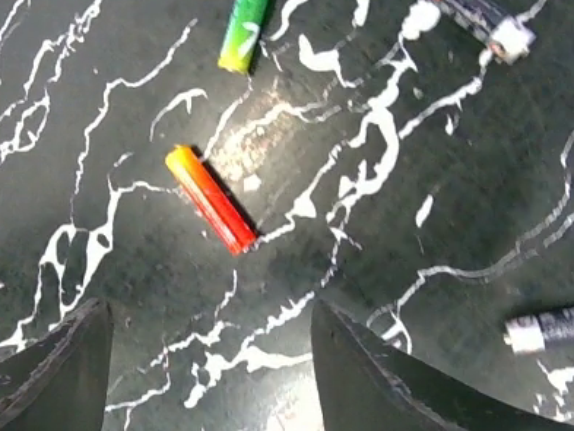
Of the two, the spot at pixel <206, 19> and the spot at pixel <424, 390>, the farther is the spot at pixel <206, 19>.
The spot at pixel <561, 24> has a depth from the camera of 17.9 cm.
Of the spot at pixel <449, 345> and the spot at pixel <22, 101>, the camera is closer to the spot at pixel <449, 345>.
The actual distance between the spot at pixel <561, 24> and the spot at pixel <330, 214> is close to 8.8 cm.
The depth of the spot at pixel <330, 214> is 20.0 cm.
The estimated depth of the spot at pixel <16, 260> from the camera is 23.3 cm.
